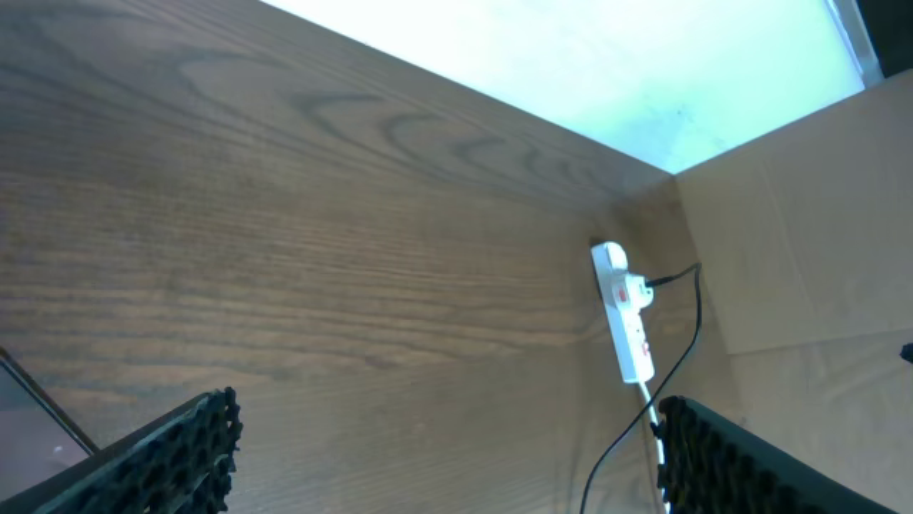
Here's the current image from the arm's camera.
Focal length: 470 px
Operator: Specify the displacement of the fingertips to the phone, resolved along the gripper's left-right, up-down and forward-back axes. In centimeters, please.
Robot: Left 22.2 cm / down 12.7 cm / forward 10.7 cm.
